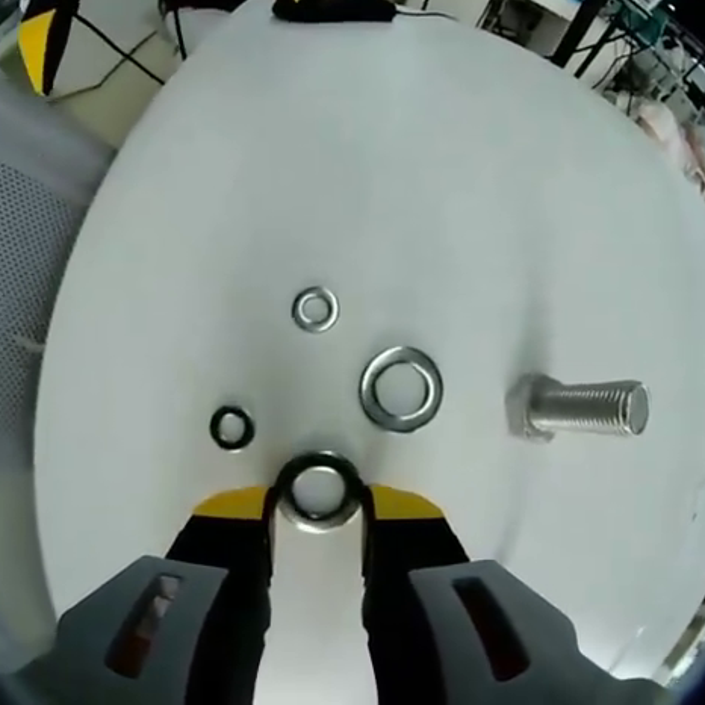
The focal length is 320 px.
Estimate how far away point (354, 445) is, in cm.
12.3
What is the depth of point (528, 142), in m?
0.143
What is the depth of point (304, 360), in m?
0.128
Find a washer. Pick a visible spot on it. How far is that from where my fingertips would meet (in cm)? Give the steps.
Where the fingertips would meet: at (315, 495), depth ≈ 12.5 cm
Washer: at (397, 356), depth ≈ 12.7 cm
Forward = object depth - fingertip depth = 12.7 - 12.5 = 0.2 cm
Right of the fingertips ≈ 3.3 cm
Down from the fingertips ≈ -5.9 cm
Straight-line distance = sqrt(forward^2 + right^2 + down^2) = sqrt(0.2^2 + 3.3^2 + (-5.9)^2) = 6.8 cm
